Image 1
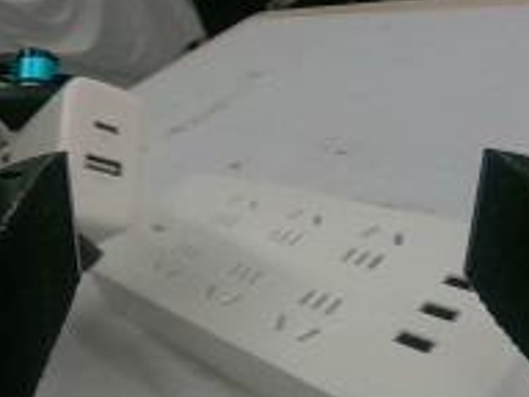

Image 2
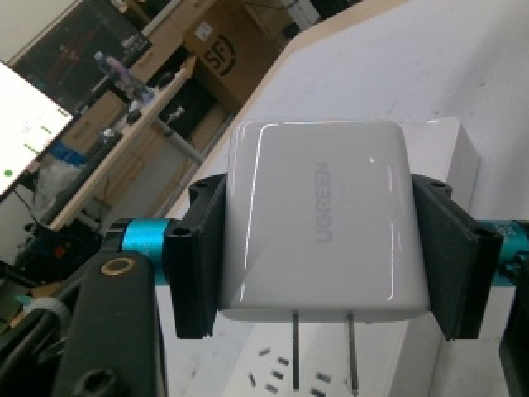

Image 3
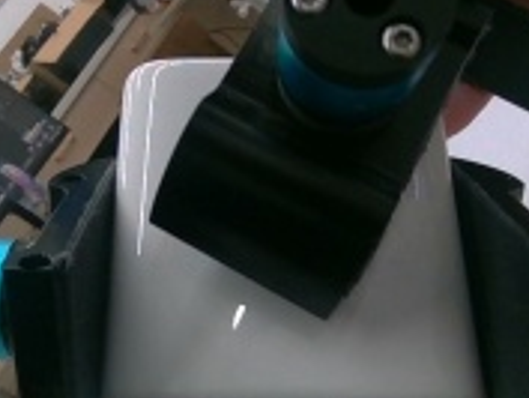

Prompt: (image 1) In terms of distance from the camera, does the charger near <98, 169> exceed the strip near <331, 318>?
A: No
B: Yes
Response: A: No

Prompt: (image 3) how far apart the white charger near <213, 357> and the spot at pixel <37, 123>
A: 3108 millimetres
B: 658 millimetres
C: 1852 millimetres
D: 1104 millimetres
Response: C: 1852 millimetres

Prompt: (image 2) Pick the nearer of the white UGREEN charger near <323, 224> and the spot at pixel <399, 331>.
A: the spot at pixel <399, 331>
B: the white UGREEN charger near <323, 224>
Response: B: the white UGREEN charger near <323, 224>

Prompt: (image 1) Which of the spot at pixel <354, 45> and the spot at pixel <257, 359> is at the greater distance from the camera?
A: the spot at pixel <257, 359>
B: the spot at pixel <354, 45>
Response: B: the spot at pixel <354, 45>

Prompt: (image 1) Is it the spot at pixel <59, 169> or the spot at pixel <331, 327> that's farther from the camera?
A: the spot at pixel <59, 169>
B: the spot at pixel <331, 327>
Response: B: the spot at pixel <331, 327>

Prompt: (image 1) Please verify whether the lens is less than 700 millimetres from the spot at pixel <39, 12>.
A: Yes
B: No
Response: B: No

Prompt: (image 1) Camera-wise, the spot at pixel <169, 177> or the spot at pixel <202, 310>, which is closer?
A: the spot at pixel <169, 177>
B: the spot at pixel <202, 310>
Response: B: the spot at pixel <202, 310>

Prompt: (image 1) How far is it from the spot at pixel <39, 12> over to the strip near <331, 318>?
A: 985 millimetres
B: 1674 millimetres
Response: B: 1674 millimetres

